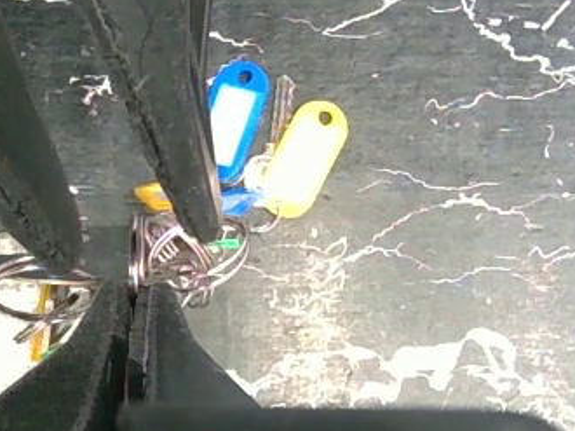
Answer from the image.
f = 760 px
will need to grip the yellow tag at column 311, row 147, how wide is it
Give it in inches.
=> Maybe 0.9 inches.
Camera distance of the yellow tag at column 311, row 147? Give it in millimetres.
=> I'd say 296 millimetres.
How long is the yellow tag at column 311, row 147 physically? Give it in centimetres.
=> About 4.9 centimetres, I think.
